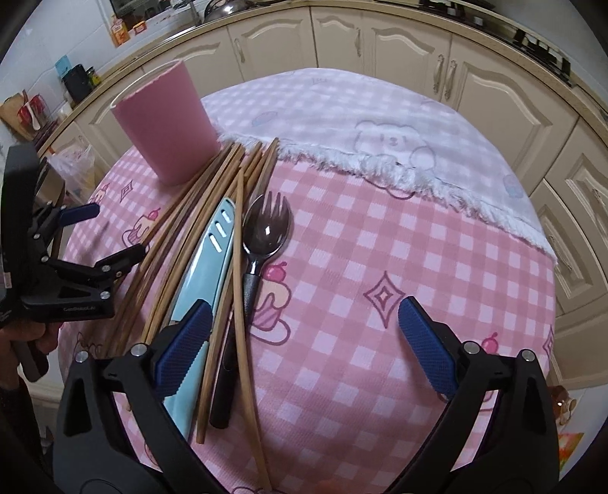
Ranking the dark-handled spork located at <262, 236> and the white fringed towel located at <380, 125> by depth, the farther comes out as the white fringed towel.
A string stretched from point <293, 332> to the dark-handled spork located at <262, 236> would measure 6.6cm.
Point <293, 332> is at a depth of 13.1cm.
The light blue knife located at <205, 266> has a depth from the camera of 14.7cm.
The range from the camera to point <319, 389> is 11.1cm.
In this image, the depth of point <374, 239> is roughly 15.4cm.
